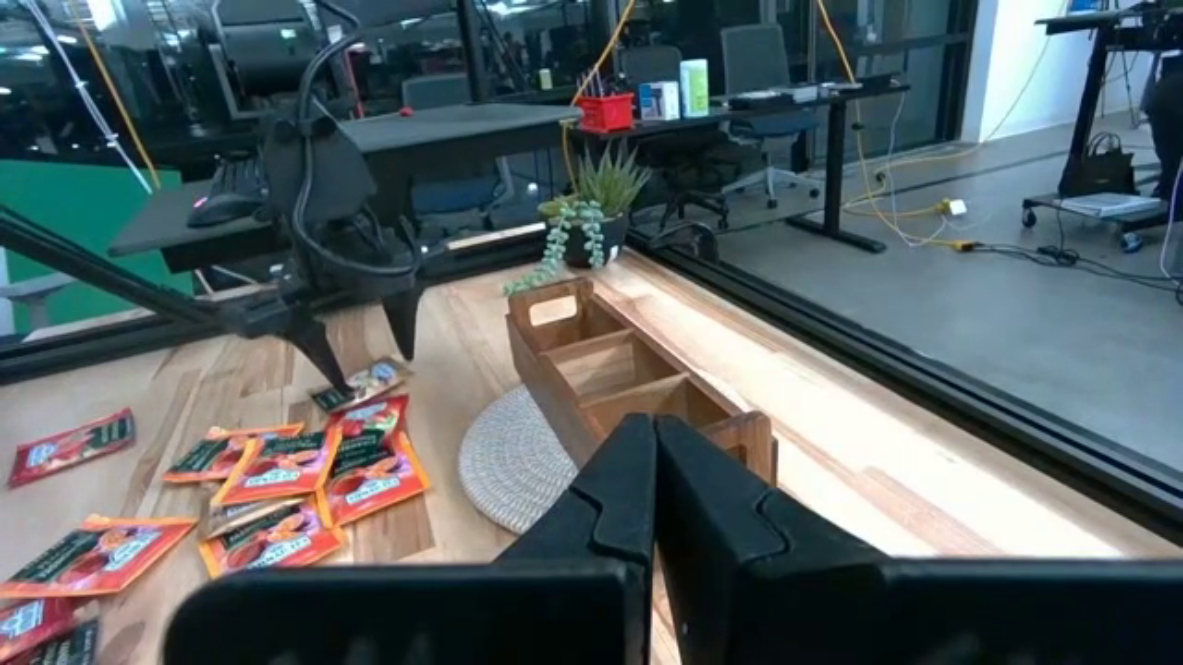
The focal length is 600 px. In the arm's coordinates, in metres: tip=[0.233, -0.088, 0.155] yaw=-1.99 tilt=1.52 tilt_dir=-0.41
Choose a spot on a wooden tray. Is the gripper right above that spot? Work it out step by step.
Wooden tray: at (601, 375)
Where the gripper would land: below the image
Offset right in the image ≈ -0.029 m
Offset up in the image ≈ 0.278 m
Image right, in the arm's axes = (cos(yaw), sin(yaw)) = (cos(-1.99), sin(-1.99)) = (-0.407, -0.913)
Image up, in the arm's axes = (-sin(yaw), cos(yaw)) = (0.913, -0.407)
Move = offset right × image right + offset up × image up = -0.029 × (-0.407, -0.913) + 0.278 × (0.913, -0.407) = (0.266, -0.087) m
New position = tip + move = (0.233, -0.088) + (0.266, -0.087) = (0.499, -0.175) m
Distance to move = √(0.266² + (-0.087)²) = 0.280 m
Lined up (within 0.02 m)? 0.280 ≥ 0.02, so no
